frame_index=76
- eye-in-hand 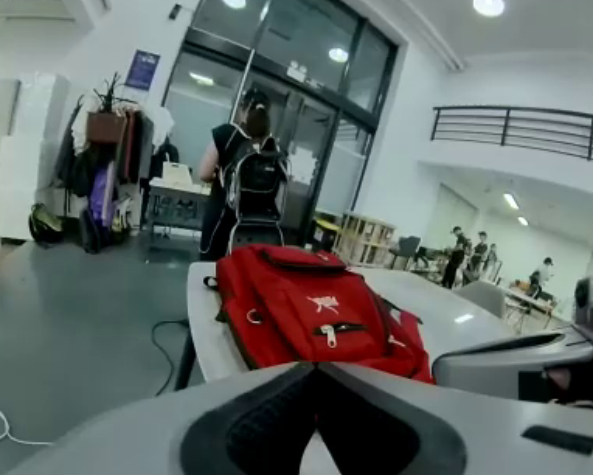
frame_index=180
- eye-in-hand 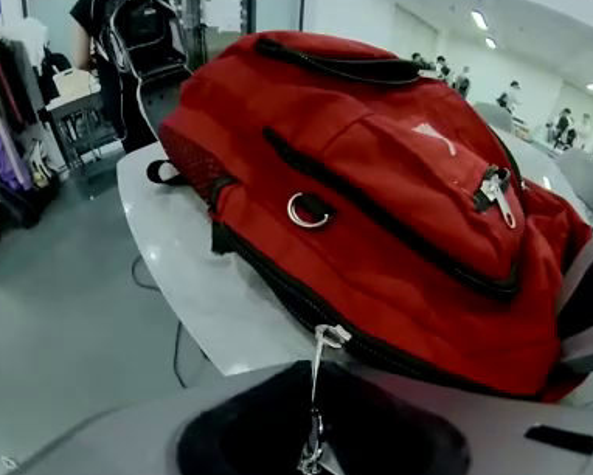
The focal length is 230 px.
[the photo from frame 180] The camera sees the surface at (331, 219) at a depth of sixteen centimetres.
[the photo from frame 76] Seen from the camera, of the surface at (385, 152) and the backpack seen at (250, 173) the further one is the surface at (385, 152).
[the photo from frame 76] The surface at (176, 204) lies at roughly two hundred sixty-three centimetres from the camera.
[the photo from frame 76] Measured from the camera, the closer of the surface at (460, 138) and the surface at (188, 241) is the surface at (188, 241).
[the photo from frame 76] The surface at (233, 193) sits one hundred ten centimetres from the camera.
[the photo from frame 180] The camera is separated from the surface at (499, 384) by nine centimetres.
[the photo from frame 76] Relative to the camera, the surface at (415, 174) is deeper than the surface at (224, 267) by three hundred ninety-nine centimetres.
